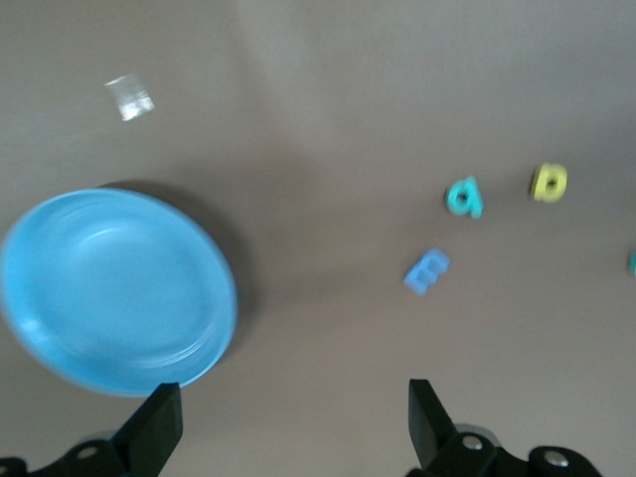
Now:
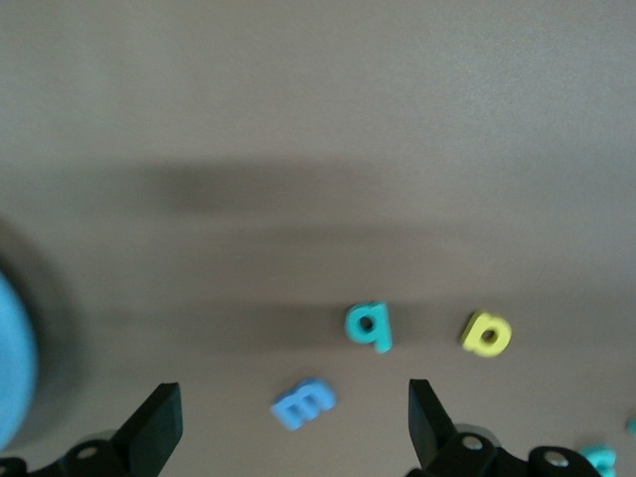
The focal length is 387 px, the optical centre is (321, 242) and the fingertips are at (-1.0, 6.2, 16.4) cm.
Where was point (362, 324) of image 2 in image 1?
[459, 199]
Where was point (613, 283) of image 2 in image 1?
out of view
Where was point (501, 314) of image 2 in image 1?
[557, 161]
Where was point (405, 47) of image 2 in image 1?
out of view
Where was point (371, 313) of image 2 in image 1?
[465, 187]
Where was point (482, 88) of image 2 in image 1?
[514, 4]
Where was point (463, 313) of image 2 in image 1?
[530, 168]
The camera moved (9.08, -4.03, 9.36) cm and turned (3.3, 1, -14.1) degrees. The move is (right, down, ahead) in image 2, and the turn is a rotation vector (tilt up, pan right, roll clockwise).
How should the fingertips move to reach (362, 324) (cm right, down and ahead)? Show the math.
Match in image 1: (459, 199)
Lens distortion: small
With the camera's turn undone = (459, 199) rotated by (-3.3, -1, 14.1) degrees = (455, 255)
Parallax in x = 455 − 362 = 93 px
Pixels from centre = 455 − 321 = 134 px
Depth = (focal length × move right − pixels from centre × move ahead) ÷ parallax = (387 × 9.08 − 134 × 9.36) ÷ 93 = (3513.96 − 1254.24) ÷ 93 = 2259.72 ÷ 93 = 24.3 cm
Right of the camera = (x − centre x) × depth ÷ focal length = (362 − 321) × 24.3 ÷ 387 = 2.6 cm
Down from the camera = (y − centre y) × depth ÷ focal length = (324 − 242) × 24.3 ÷ 387 = 5.1 cm
From the fingertips = (right, down, depth) − fingertips = (2.6, 5.1, 24.3) − (-1.0, 6.2, 16.4) = (3.6, -1.1, 7.9) cm
Between the fingers? no
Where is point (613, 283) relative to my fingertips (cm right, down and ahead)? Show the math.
Match in image 1: out of view, so can't triangulate
Estimated depth ≈ 22.5 cm
Right of the camera ≈ 17.3 cm
Down from the camera ≈ 2.4 cm
From the fingertips = (right, down, depth) − fingertips = (17.3, 2.4, 22.5) − (-1.0, 6.2, 16.4) = (18.3, -3.8, 6.1) cm
Between the fingers? no
